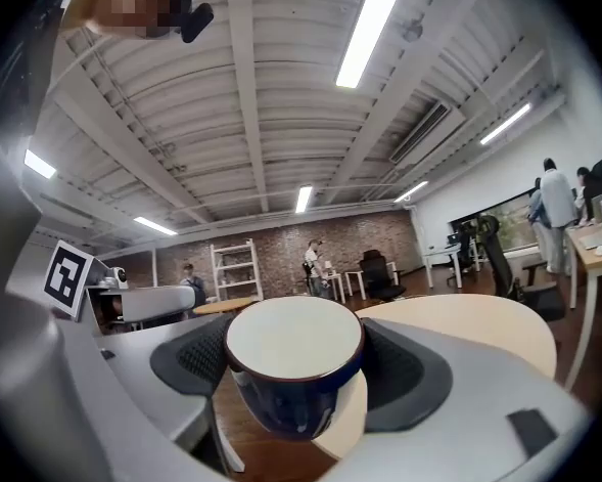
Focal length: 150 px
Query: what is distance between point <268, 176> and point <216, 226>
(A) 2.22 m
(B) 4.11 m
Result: (A) 2.22 m
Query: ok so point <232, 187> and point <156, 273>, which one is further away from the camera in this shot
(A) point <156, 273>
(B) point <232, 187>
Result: (A) point <156, 273>
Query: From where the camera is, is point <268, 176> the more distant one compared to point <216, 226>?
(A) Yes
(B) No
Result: (B) No
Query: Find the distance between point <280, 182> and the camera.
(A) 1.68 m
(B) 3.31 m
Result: (B) 3.31 m
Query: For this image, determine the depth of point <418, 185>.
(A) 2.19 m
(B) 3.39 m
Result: (B) 3.39 m
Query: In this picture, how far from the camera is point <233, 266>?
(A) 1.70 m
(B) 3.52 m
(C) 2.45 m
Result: (B) 3.52 m
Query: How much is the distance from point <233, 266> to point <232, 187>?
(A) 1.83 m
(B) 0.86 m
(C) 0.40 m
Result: (A) 1.83 m
